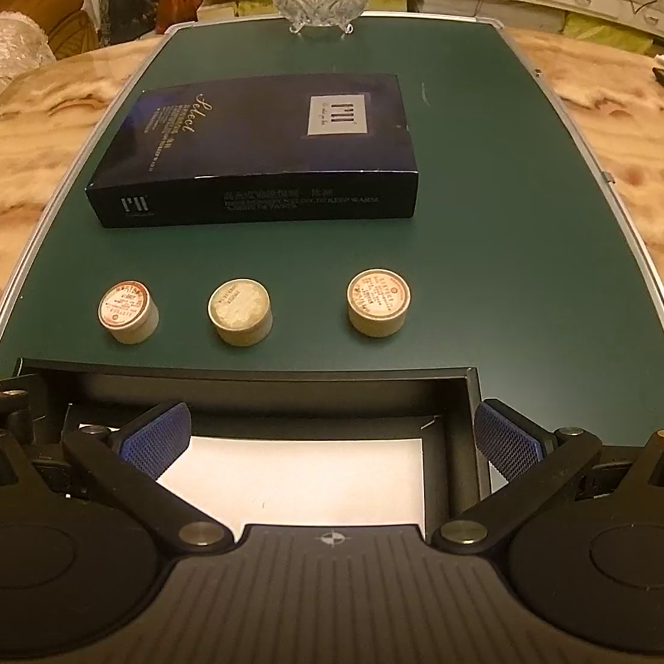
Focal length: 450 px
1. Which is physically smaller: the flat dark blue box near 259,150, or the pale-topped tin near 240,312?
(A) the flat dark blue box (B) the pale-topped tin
(B) the pale-topped tin
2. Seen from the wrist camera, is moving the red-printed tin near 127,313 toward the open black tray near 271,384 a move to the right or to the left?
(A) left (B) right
(B) right
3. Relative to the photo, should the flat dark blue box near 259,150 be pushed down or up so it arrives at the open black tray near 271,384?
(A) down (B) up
(A) down
